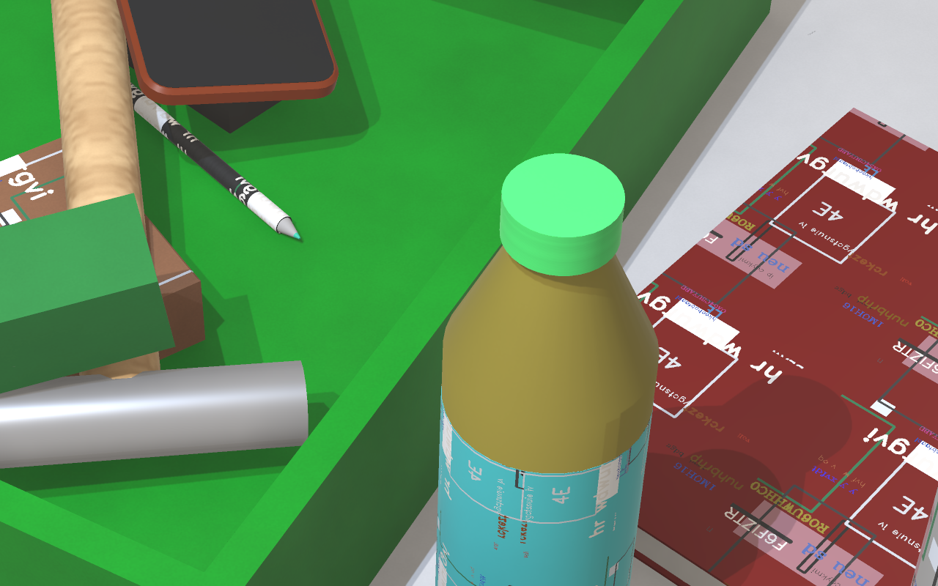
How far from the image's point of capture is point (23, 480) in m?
0.702

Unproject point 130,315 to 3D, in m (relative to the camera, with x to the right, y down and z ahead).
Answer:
(-0.099, 0.007, 0.657)

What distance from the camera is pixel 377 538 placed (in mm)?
672

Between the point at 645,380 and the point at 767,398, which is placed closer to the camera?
the point at 645,380

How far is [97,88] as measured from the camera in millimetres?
759

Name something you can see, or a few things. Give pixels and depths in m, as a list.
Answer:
- bottle [547, 392]: 0.561 m

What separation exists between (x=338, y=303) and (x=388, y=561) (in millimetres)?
109

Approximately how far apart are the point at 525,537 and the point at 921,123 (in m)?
0.317

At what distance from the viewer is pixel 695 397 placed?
71.9 centimetres

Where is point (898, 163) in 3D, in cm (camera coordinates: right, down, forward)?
(15.3, -4.6, 80.1)

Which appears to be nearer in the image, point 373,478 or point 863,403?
point 373,478

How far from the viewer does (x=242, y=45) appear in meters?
0.780

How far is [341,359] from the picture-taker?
2.438 ft

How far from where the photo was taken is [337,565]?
2.126 feet

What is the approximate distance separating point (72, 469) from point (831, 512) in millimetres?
236

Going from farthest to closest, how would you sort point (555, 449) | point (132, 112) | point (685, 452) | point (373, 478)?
point (132, 112) > point (685, 452) > point (373, 478) > point (555, 449)

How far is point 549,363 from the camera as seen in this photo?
55.8 cm

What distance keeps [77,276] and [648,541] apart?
190mm
